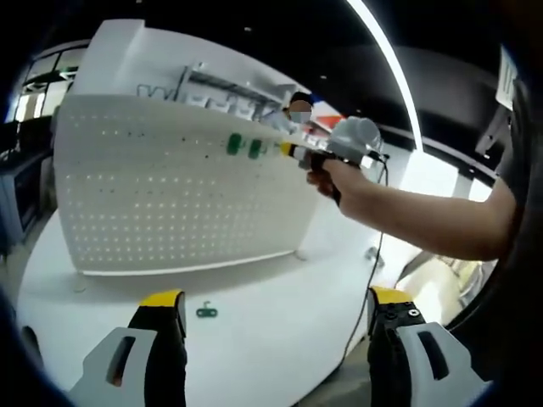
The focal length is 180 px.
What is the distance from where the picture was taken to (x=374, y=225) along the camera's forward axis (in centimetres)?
20.3

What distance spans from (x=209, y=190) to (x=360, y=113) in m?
4.593

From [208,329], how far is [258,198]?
12.54 inches

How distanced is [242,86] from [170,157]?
7.668ft

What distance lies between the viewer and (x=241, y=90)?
2198 mm

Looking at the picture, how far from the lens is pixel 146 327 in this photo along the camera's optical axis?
0.183ft

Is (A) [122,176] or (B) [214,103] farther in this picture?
(B) [214,103]

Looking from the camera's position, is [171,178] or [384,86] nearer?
[171,178]

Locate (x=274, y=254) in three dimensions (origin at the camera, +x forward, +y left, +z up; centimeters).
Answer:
(58.5, -0.2, -15.8)

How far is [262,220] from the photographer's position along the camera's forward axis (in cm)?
48.2

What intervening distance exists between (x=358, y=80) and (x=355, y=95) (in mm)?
583

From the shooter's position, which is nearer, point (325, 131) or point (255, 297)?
point (255, 297)

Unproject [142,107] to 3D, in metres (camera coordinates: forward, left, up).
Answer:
(0.202, 0.216, 0.164)

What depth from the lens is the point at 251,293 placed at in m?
0.400

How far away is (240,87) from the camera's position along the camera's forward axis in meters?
2.079

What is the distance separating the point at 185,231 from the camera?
357 mm

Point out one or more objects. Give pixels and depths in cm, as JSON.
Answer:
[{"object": "pegboard", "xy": [170, 195], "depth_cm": 30.5}, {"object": "white round table", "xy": [280, 339], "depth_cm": 29.3}, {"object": "mounted hooks", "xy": [253, 148], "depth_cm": 37.2}]

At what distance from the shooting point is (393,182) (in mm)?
4390
